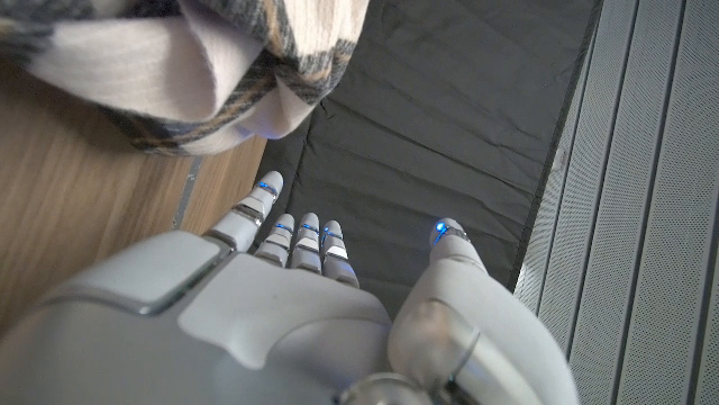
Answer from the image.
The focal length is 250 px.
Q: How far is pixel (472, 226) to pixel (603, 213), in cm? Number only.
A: 97.3
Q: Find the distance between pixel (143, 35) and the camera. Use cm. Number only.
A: 8.4
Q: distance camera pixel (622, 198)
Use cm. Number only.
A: 117.2
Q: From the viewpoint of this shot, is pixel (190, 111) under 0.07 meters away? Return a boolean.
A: False
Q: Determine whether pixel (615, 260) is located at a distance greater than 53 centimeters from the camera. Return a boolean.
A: True
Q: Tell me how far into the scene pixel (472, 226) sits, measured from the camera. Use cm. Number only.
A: 77.2
